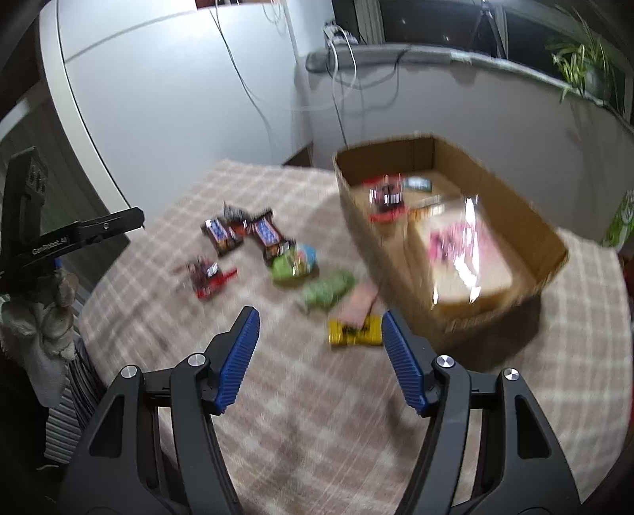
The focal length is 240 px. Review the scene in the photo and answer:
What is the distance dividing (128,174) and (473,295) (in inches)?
21.15

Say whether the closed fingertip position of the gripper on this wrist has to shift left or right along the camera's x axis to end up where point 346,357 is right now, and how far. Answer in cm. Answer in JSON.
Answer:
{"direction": "right", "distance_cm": 2.2}

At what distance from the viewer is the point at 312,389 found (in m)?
0.170

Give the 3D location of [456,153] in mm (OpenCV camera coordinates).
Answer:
(186, -131, 273)

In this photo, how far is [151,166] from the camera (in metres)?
0.375

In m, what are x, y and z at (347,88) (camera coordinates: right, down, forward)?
(0.084, -0.476, 0.601)

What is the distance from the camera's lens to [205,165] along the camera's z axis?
1.609 ft

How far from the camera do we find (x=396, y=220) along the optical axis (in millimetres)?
275

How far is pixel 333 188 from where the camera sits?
34.8 cm

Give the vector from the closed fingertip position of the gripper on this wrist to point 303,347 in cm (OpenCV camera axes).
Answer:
(-1.4, 4.6, 6.8)

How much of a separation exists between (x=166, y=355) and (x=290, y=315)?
14.4 centimetres

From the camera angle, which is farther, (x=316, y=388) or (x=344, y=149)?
(x=344, y=149)

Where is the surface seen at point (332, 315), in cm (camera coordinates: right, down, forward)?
(1.2, 5.9, 21.5)

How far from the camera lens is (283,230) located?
0.999ft

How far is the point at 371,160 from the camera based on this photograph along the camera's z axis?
0.316 meters

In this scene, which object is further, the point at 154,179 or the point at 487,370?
the point at 154,179

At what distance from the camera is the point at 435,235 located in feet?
0.667

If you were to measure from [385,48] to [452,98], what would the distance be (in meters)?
0.216

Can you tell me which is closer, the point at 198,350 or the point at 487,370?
the point at 487,370

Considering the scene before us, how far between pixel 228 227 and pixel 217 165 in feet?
0.863

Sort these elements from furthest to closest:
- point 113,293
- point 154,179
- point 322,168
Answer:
point 322,168, point 154,179, point 113,293

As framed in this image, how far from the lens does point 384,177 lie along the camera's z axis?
13.24 inches

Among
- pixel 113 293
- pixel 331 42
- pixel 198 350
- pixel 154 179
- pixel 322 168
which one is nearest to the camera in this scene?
pixel 198 350

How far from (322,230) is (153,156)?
14.71 inches

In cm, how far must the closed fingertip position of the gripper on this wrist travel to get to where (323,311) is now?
9.3

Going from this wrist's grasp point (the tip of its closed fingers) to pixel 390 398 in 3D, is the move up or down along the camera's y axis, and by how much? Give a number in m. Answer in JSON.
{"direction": "down", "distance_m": 0.075}

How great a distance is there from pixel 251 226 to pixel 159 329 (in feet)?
0.568
